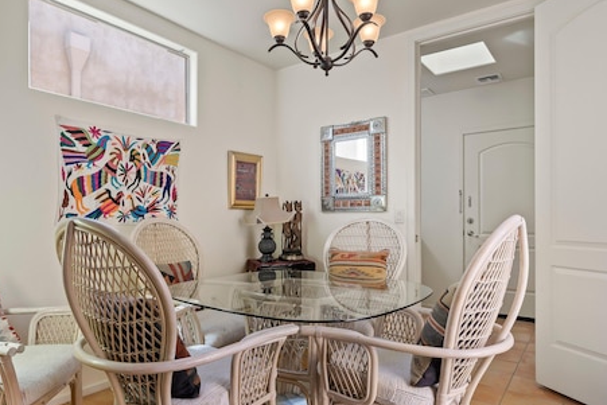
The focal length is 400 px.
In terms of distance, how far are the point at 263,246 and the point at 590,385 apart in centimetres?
236

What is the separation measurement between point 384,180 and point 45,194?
2.46 metres

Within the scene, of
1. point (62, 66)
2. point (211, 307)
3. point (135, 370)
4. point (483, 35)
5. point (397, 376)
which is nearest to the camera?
point (135, 370)

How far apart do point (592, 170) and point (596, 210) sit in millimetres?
224

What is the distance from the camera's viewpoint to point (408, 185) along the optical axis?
3254mm

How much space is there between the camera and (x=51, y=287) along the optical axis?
2269mm

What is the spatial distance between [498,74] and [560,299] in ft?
8.19

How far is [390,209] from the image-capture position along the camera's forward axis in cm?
334

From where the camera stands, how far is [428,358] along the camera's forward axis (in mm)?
1358

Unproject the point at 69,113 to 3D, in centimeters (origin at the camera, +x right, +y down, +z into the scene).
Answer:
(-143, -54, 236)

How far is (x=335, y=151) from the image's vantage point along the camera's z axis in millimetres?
3638

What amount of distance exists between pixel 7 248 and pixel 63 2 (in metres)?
1.54

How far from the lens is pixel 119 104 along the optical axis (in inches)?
107

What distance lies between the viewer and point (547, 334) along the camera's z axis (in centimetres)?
249

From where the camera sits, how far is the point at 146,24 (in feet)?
9.21

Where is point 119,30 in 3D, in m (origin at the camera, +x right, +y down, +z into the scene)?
(-1.30, -1.21, 2.74)

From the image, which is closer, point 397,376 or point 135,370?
point 135,370

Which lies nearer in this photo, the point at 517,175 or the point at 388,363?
the point at 388,363

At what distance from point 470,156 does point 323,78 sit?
193 centimetres

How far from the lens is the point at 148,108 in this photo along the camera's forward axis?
9.56 ft

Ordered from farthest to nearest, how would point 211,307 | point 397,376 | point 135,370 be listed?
point 211,307, point 397,376, point 135,370

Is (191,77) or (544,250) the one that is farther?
(191,77)

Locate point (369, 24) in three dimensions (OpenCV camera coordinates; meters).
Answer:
(0.32, -0.88, 1.98)
